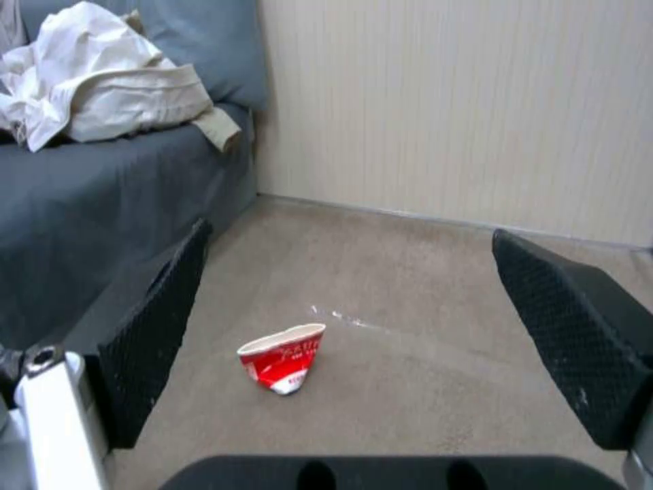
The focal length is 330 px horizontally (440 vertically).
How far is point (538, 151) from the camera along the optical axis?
2.866 feet

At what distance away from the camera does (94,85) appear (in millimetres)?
741

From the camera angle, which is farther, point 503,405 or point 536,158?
point 536,158

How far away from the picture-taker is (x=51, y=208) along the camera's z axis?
22.56 inches

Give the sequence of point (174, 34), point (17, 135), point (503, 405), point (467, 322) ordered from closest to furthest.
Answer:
point (503, 405) < point (467, 322) < point (17, 135) < point (174, 34)

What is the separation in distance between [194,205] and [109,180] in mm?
215

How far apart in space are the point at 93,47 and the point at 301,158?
59.2 cm

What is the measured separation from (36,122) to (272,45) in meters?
0.62

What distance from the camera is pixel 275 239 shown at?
100.6 cm

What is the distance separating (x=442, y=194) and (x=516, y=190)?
197mm

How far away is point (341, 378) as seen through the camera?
0.63 meters

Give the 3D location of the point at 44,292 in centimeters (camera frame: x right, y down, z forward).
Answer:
(-48.5, 5.7, 56.6)

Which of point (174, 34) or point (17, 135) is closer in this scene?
point (17, 135)

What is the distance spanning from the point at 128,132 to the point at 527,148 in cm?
100.5

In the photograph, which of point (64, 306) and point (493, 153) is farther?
point (493, 153)

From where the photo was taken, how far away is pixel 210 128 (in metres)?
0.88

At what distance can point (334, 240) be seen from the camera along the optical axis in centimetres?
98.7

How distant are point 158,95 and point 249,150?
33.1cm

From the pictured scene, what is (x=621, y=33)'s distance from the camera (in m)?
0.74

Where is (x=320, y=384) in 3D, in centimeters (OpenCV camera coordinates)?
(-1.3, 18.9, 61.8)

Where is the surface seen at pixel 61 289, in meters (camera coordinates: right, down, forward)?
(-0.477, 0.056, 0.592)

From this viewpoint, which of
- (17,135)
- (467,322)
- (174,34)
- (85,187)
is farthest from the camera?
(174,34)

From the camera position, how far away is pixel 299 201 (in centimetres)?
118.6
